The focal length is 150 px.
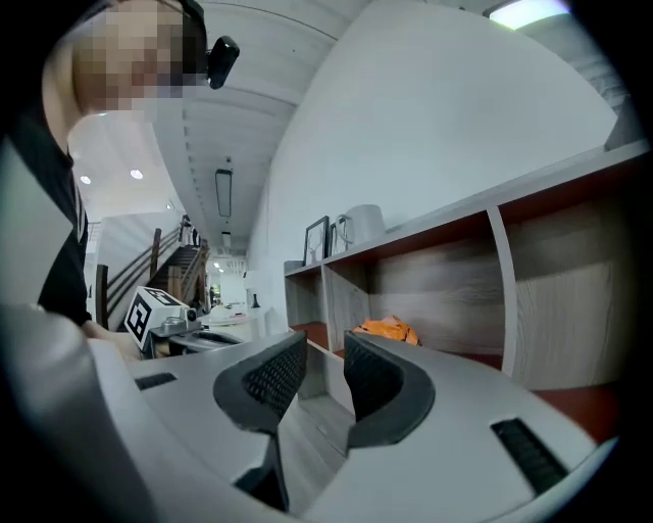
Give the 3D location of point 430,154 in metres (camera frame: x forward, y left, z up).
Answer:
(0.248, -0.213, 0.219)

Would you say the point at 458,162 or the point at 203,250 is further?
the point at 203,250

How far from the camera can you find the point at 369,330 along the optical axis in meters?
0.261

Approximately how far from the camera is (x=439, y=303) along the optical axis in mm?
247

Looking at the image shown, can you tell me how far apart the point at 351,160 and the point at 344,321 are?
0.490m

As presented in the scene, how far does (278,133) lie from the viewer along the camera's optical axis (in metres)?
1.362

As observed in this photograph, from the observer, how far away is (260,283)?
1460 mm

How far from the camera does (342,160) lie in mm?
503

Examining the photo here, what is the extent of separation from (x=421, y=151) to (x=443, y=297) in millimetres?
305

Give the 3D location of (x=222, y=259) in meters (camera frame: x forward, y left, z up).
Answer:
(4.327, 3.298, 0.010)

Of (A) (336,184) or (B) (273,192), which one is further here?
(B) (273,192)

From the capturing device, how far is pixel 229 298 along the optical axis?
13.586 ft

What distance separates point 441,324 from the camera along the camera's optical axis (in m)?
0.238

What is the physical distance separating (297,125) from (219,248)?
4.642 m

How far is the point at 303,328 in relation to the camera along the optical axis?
53.9cm

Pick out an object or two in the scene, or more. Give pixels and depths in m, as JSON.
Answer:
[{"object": "pack", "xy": [388, 330], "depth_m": 0.223}]

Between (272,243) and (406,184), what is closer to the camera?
(406,184)

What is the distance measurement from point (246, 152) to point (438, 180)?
6.912 feet
